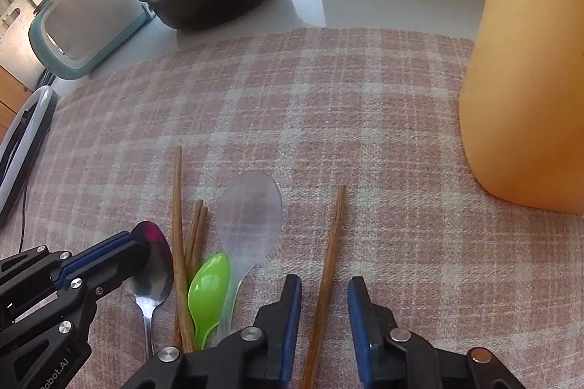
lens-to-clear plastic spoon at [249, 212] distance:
14.6 cm
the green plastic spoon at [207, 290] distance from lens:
12.8 cm
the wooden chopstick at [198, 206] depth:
14.5 cm
